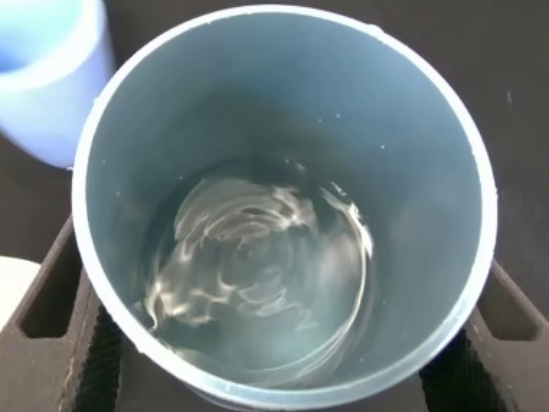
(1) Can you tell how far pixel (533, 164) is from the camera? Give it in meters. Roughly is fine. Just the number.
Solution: 0.32
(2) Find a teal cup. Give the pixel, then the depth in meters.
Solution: (284, 91), 0.12 m
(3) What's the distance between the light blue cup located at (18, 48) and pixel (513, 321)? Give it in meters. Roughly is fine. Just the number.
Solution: 0.25
